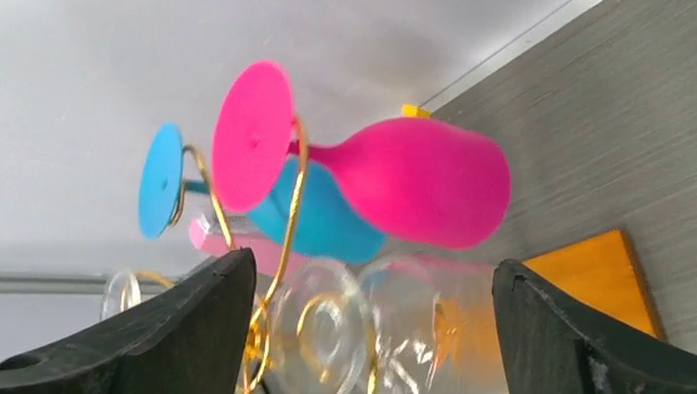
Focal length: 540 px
pixel <549, 191> vs pixel <182, 384> farther: Pixel <549, 191>.
d(pixel <84, 313>, pixel <539, 365>): 102.6 centimetres.
nearest pick (pixel <84, 313>, pixel <581, 18>): Pixel <581, 18>.
sensor-to-pixel <539, 365> distance: 9.8 centimetres.
true distance pixel <229, 1> to pixel <79, 81>: 17.5 centimetres.
true distance pixel <581, 18> to pixel <549, 191>: 17.2 centimetres.
camera depth of pixel <229, 1>: 47.3 centimetres.
